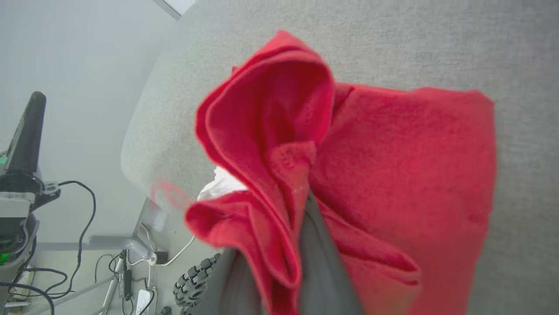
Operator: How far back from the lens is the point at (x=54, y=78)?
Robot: Estimated at 67.4 cm.
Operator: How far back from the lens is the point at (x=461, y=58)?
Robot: Estimated at 15.8 cm.
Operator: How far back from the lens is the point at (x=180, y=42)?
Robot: Estimated at 49.9 cm.
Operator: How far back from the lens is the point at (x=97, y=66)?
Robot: Estimated at 75.8 cm.
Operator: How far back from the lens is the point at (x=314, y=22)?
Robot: Estimated at 25.9 cm.
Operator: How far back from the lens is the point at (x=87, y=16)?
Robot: Estimated at 70.8 cm.
